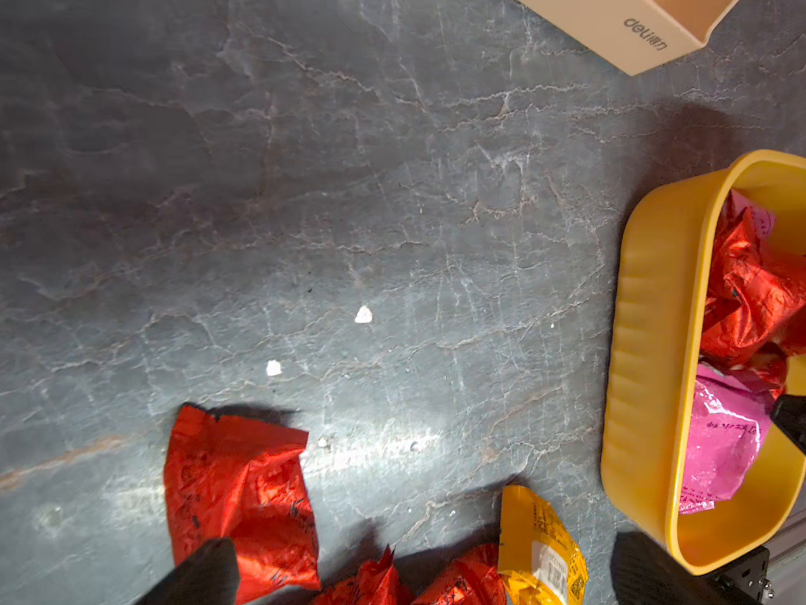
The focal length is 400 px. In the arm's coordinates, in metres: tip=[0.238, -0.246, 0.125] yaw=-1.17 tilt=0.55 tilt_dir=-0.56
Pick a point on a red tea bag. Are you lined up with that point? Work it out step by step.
Red tea bag: at (236, 492)
Spot straight below the gripper: (321, 403)
Gap right in the image ≈ -0.041 m
Gap up in the image ≈ -0.020 m
Image right, in the arm's axes = (cos(yaw), sin(yaw)) = (cos(-1.17), sin(-1.17)) = (0.390, -0.921)
Image up, in the arm's axes = (-sin(yaw), cos(yaw)) = (0.921, 0.390)
Move = gap right × image right + gap up × image up = -0.041 × (0.390, -0.921) + (-0.020) × (0.921, 0.390) = (-0.034, 0.030) m
New position = tip + move = (0.238, -0.246) + (-0.034, 0.030) = (0.204, -0.216) m
Length of the move = √((-0.034)² + 0.030²) = 0.045 m
Lined up (within 0.02 m)? 0.045 ≥ 0.02, so no
